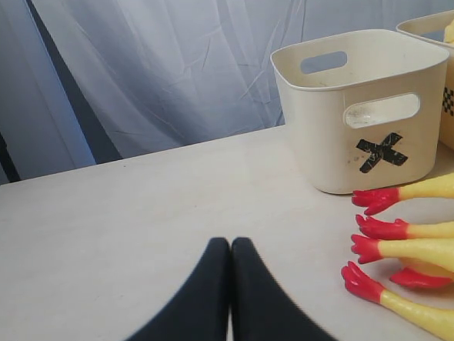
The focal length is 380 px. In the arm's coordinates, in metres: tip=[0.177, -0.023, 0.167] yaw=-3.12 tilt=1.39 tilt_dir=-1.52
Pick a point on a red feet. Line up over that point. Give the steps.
Red feet: pixel (371, 245)
Spot straight below the gripper: below the picture
Error right in the picture ≈ 0.093 m
Error up in the picture ≈ 0.148 m
Picture right, in the arm's axes = (cos(yaw), sin(yaw)) = (cos(-3.12), sin(-3.12)) = (-1.000, -0.022)
Picture up, in the arm's axes = (-sin(yaw), cos(yaw)) = (0.022, -1.000)
Move = error right × picture right + error up × picture up = 0.093 × (-1.000, -0.022) + 0.148 × (0.022, -1.000) = (-0.090, -0.150) m
Target = tip + move = (0.177, -0.023) + (-0.090, -0.150) = (0.087, -0.173) m
Distance to move = √((-0.090)² + (-0.150)²) = 0.175 m
Lined up to begin with (within 0.02 m)? 0.175 ≥ 0.02, so no
